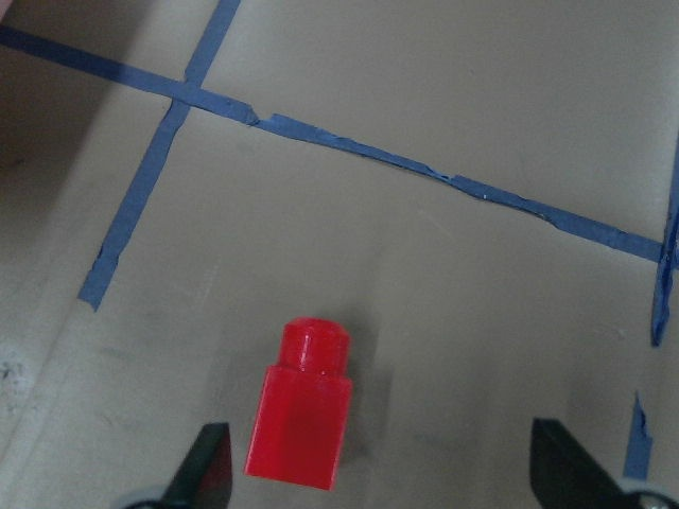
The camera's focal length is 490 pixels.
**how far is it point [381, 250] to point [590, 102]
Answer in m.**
0.130

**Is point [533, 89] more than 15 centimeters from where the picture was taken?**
yes

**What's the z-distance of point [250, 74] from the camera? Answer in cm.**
23.4

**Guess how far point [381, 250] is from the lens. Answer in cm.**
21.9

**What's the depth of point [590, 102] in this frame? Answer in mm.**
242

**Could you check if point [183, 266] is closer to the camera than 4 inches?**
no

